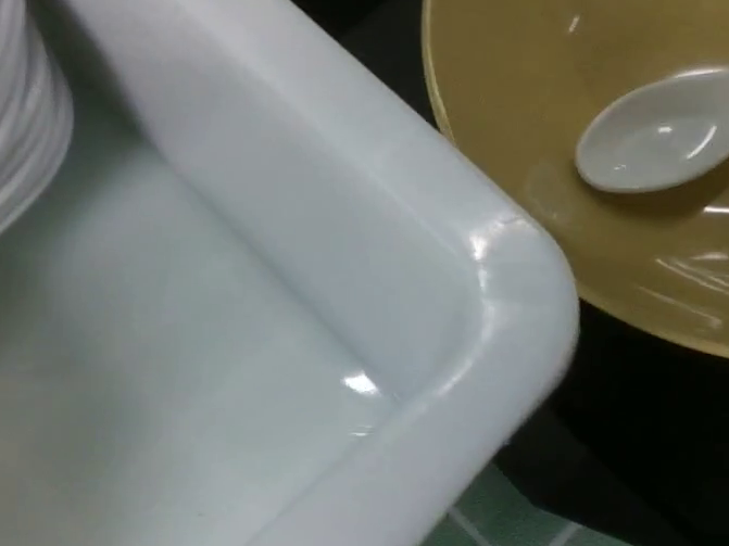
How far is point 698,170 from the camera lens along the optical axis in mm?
343

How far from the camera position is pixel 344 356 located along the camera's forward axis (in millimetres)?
354

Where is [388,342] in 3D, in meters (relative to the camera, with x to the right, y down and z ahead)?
(0.007, 0.022, 0.305)

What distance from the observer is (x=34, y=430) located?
1.170 ft

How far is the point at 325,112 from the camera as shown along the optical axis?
0.23 m

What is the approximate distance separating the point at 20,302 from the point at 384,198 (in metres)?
0.20

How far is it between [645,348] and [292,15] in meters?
0.18

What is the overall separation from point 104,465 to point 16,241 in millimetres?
95

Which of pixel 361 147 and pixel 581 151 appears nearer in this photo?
pixel 361 147

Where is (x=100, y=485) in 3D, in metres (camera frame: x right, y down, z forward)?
(-0.090, 0.073, 0.347)

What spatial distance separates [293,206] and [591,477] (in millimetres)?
126

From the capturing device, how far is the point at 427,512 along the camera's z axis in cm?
19.8

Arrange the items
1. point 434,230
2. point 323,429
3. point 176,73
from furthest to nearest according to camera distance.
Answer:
point 323,429 > point 176,73 > point 434,230

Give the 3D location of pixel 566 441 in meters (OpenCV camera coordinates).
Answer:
(0.065, 0.054, 0.309)

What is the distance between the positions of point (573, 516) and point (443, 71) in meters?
0.15

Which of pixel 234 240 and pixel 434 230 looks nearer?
pixel 434 230

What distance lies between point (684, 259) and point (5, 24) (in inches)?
9.44

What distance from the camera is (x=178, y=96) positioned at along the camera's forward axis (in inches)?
12.03

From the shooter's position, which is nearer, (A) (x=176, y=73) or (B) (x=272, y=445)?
(A) (x=176, y=73)

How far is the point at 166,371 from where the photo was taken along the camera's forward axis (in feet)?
1.18

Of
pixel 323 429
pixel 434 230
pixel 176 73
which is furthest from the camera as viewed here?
pixel 323 429

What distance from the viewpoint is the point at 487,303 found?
20.9cm

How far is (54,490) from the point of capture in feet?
1.14
